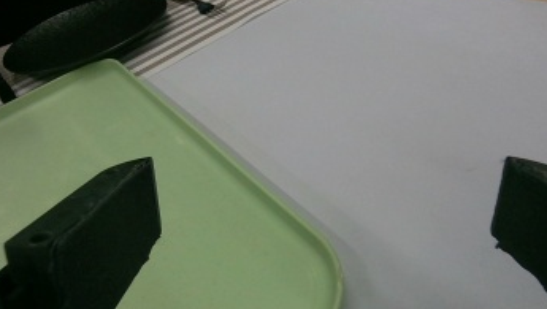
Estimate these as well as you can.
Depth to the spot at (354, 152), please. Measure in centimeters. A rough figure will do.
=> It's about 23 cm away.
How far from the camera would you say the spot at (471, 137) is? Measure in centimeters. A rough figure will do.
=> Estimated at 21 cm.
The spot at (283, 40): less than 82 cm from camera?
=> Yes
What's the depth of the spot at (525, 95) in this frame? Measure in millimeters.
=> About 229 mm from the camera.
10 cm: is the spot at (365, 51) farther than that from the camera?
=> Yes
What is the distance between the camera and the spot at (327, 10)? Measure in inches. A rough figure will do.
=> Approximately 15 in.
